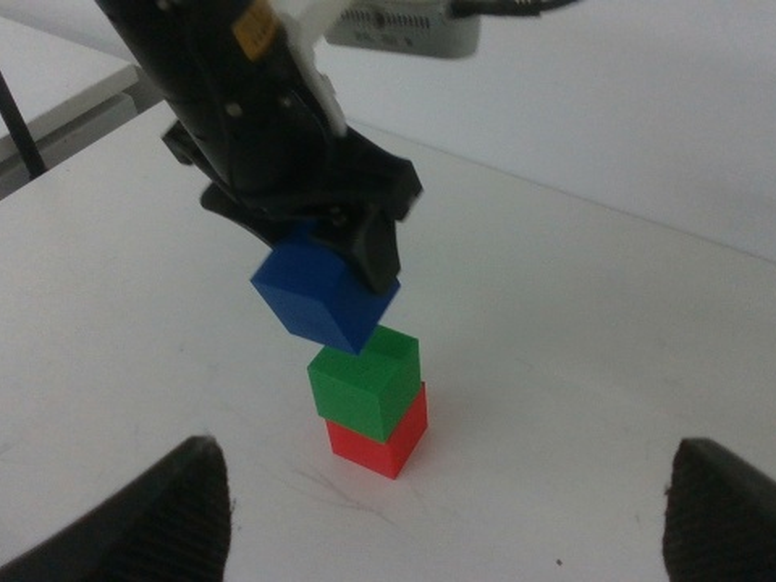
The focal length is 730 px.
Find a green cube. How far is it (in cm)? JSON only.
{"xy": [366, 385], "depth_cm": 43.6}
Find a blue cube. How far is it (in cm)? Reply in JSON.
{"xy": [330, 309], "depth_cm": 36.5}
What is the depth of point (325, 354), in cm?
45.3
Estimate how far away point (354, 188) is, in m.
0.319
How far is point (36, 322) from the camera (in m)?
0.611
